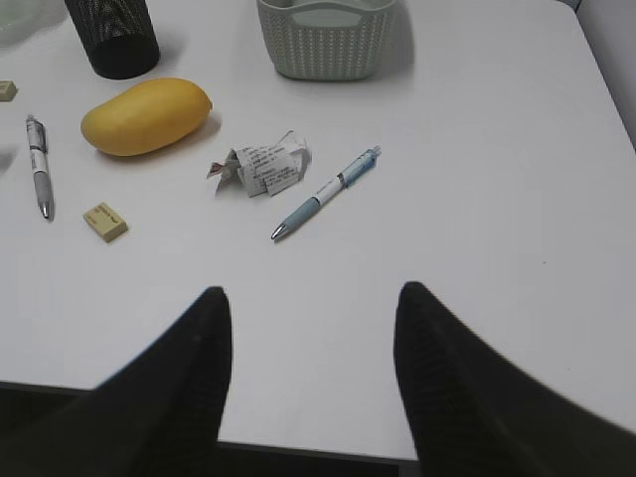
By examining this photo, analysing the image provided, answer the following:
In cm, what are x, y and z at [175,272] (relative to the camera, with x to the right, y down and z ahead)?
(-11.5, 4.2, 38.8)

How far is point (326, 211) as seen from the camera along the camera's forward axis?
42.5 cm

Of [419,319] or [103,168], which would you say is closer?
[419,319]

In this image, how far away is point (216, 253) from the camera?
1.308 ft

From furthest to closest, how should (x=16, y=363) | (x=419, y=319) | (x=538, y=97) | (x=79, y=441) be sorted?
(x=538, y=97) > (x=16, y=363) > (x=419, y=319) > (x=79, y=441)

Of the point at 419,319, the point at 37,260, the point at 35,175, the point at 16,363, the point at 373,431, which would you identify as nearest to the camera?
the point at 419,319

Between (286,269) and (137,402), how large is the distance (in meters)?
0.317

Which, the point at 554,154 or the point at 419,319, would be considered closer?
the point at 419,319

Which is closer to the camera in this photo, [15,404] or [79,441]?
[79,441]

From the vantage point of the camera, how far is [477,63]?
0.553 metres

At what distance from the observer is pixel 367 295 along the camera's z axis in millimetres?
374

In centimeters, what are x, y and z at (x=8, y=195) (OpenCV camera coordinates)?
(-27.8, -2.2, 43.8)

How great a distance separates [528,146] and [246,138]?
27.3 centimetres

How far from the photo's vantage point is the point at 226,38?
0.587m

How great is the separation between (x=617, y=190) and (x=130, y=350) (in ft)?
1.401

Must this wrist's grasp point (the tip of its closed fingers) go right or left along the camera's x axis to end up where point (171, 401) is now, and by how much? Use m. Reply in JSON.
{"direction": "left", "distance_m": 0.021}

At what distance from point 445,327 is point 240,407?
0.863 ft

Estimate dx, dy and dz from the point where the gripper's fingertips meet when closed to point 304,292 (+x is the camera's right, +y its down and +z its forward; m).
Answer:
(-0.011, 0.030, 0.255)

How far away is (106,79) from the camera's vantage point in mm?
539

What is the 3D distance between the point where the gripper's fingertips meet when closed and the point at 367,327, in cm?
24.6

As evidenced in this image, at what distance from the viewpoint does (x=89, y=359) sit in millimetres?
346

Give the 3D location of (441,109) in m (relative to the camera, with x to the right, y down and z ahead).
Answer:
(0.126, -0.114, 0.506)

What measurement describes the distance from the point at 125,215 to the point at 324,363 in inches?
8.54

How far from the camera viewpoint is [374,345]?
350 mm

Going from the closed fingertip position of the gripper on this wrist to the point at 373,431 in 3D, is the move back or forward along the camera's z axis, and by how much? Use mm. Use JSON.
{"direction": "forward", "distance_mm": 194}

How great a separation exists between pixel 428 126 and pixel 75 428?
46.5 cm

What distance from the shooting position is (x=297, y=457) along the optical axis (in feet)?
1.035
